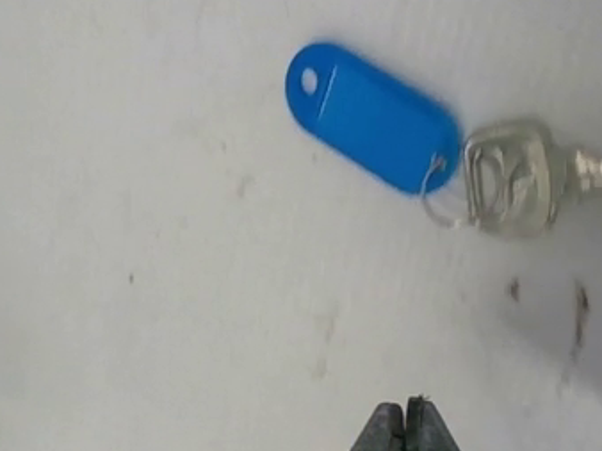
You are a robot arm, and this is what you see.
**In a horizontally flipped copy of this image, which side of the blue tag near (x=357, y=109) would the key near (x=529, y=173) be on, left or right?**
Left

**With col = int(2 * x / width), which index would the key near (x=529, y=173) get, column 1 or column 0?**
Column 1

